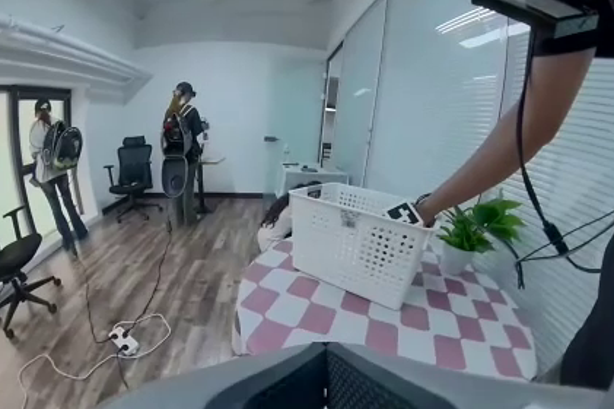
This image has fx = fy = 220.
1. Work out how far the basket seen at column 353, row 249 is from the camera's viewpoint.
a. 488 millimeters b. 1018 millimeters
a
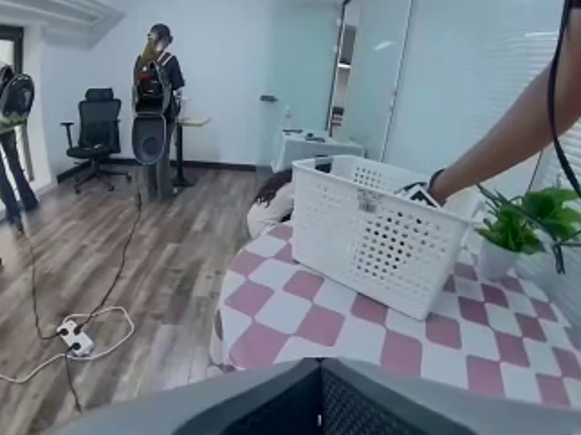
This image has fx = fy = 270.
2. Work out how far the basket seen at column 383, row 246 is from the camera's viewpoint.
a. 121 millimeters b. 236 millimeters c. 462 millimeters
c
